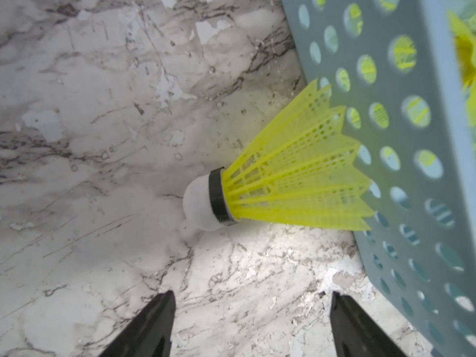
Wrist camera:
Question: How far do the arm's fingertips sit from the shuttlecock at <295, 181>?
Answer: 5.1 cm

